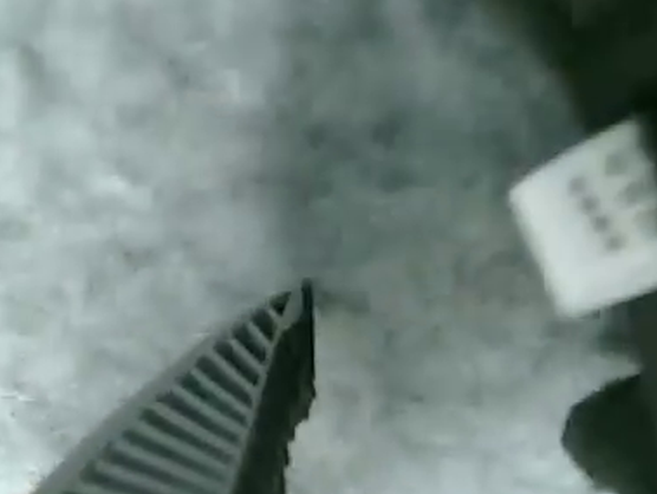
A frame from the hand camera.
**Question:** Could you estimate how far point x=139, y=333 is from the camera in centimeters? Just the number.
**Answer:** 15

**Question:** How much distance separates the camera from point x=479, y=127 in centimeters? Just the number.
**Answer:** 9

**Question:** Give me the depth of point x=14, y=278. Use centimeters. Just the number.
**Answer:** 15

